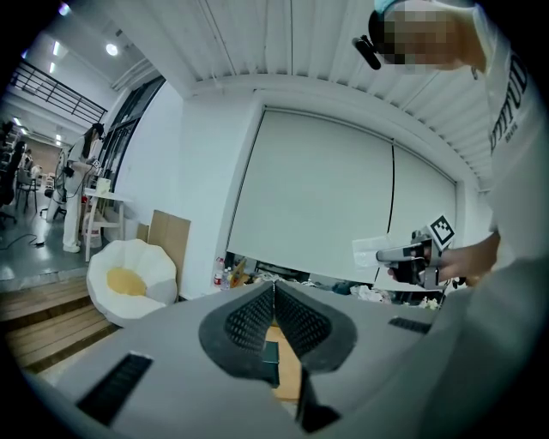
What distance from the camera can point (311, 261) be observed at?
1319 mm

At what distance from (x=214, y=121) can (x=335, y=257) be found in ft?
6.88

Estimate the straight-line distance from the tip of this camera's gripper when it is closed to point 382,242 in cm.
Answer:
28.2

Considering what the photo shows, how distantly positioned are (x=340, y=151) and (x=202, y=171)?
1.56m

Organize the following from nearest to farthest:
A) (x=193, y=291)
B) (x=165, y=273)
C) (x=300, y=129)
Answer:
1. (x=165, y=273)
2. (x=193, y=291)
3. (x=300, y=129)

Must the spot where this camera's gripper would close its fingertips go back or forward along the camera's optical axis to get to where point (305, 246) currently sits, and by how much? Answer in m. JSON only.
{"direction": "forward", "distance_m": 1.216}

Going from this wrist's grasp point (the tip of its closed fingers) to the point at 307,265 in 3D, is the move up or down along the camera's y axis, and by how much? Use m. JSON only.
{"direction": "down", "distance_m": 0.438}

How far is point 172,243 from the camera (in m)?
1.19

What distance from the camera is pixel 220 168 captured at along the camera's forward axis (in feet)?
3.91

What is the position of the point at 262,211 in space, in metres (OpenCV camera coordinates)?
(-0.150, -0.089, 1.362)

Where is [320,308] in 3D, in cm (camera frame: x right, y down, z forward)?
(2.5, 5.1, 6.3)

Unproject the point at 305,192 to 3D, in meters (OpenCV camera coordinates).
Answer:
(0.314, -0.289, 1.335)

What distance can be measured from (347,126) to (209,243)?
6.965 feet

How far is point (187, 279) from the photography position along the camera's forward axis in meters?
1.19

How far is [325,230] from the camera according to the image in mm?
1314

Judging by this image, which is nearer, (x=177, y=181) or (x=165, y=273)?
(x=165, y=273)

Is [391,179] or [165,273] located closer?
[165,273]

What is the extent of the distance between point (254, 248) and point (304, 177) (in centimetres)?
93.8

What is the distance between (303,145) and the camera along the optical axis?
1.34 metres

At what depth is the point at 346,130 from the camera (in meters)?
1.31

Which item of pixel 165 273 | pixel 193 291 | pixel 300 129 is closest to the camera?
pixel 165 273

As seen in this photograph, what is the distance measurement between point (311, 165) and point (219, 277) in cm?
154.7

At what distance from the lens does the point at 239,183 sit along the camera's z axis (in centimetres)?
134.7

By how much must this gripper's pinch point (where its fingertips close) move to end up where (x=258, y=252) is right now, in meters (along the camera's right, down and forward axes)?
(-0.197, 0.301, 1.248)

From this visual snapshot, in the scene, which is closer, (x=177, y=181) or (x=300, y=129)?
(x=177, y=181)

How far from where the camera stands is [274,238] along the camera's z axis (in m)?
1.35

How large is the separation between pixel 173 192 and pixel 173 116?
4.091ft
